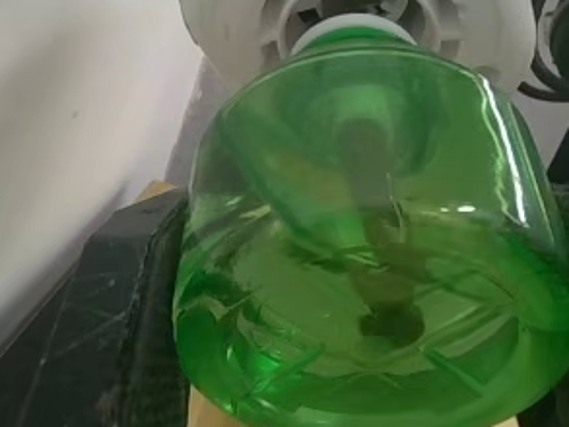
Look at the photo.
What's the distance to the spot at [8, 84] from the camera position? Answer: I'd say 34.1 cm.
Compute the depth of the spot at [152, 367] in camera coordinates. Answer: Maybe 7.1 cm.
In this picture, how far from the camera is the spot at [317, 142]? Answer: It's about 8.2 cm away.
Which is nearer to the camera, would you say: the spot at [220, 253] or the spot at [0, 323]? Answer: the spot at [220, 253]
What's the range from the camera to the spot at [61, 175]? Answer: It's about 46.2 cm away.
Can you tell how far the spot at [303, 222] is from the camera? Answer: Somewhere near 7.5 cm.
